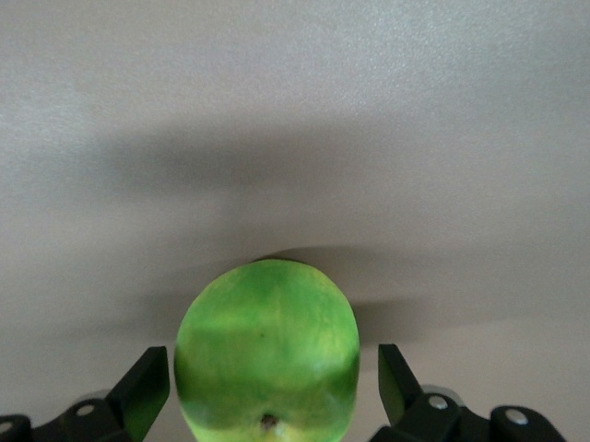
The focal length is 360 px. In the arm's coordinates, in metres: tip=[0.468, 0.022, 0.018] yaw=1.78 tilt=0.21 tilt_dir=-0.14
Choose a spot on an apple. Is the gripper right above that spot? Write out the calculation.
Apple: pixel (266, 351)
Where the gripper would land: (273, 352)
Error right in the image: about 0.003 m
Error up in the image: about 0.027 m
Image right, in the arm's axes = (cos(yaw), sin(yaw)) = (cos(1.78), sin(1.78)) = (-0.208, 0.978)
Image up, in the arm's axes = (-sin(yaw), cos(yaw)) = (-0.978, -0.208)
Move = error right * image right + error up * image up = 0.003 * (-0.208, 0.978) + 0.027 * (-0.978, -0.208) = (-0.027, -0.003) m
Goal = tip + move = (0.468, 0.022) + (-0.027, -0.003) = (0.441, 0.019) m
Distance to move = sqrt((-0.027)^2 + (-0.003)^2) = 0.027 m
Lined up (within 0.02 m)? 0.027 >= 0.02, so no
